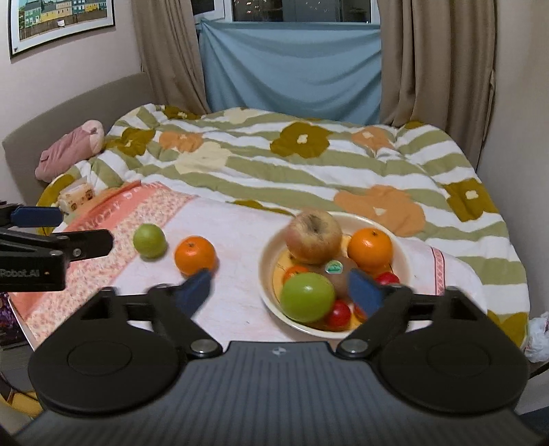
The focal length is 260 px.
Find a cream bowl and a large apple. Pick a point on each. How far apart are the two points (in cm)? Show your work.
Cream bowl: pixel (266, 260), depth ≈ 32.9 cm
Large apple: pixel (313, 237), depth ≈ 30.3 cm
Offset across the image ≈ 6.7 cm
Depth offset = 32.9 - 30.3 = 2.6 cm
Distance = √(offset across the image² + depth offset²) = √(6.7² + 2.6²) = 7.2 cm
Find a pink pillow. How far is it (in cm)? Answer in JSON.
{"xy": [71, 147], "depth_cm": 86.6}
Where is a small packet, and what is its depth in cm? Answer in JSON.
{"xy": [77, 197], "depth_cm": 75.7}
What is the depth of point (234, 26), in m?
1.27
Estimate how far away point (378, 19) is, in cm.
102.5
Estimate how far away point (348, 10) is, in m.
1.08
